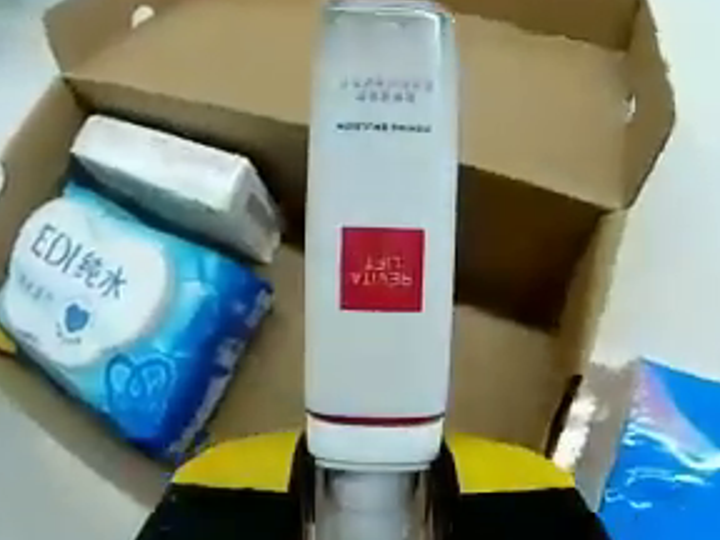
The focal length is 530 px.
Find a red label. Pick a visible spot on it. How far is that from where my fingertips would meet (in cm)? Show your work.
Where the fingertips would meet: at (400, 419), depth ≈ 12.8 cm
Red label: at (383, 256), depth ≈ 9.5 cm
Ahead = object depth − fingertip depth = 9.5 − 12.8 = -3.3 cm
Right of the fingertips ≈ -0.6 cm
Down from the fingertips ≈ -4.6 cm
Straight-line distance = √(ahead² + right² + down²) = √((-3.3)² + (-0.6)² + (-4.6)²) = 5.7 cm
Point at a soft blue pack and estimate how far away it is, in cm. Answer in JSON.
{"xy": [128, 311], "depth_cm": 21.1}
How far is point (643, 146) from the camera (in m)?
0.174
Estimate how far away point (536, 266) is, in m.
0.213
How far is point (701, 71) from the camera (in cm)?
31.1
